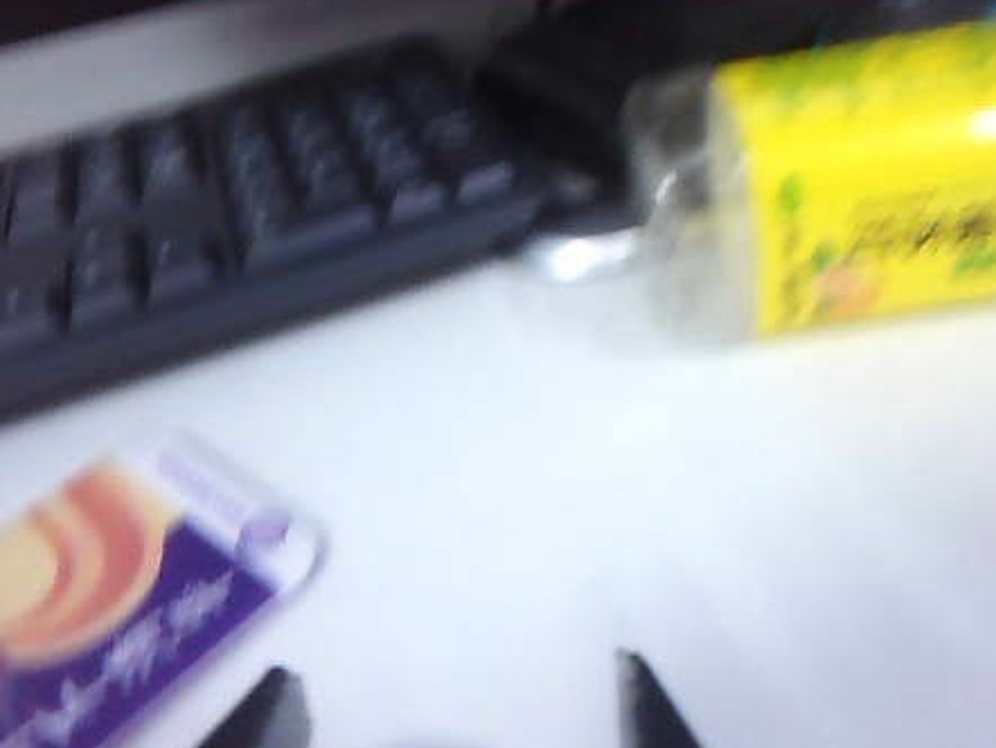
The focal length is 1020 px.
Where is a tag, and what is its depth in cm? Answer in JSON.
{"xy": [943, 165], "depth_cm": 21.7}
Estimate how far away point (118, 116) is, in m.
0.36
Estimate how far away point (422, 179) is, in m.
0.28
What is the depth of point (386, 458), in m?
0.23
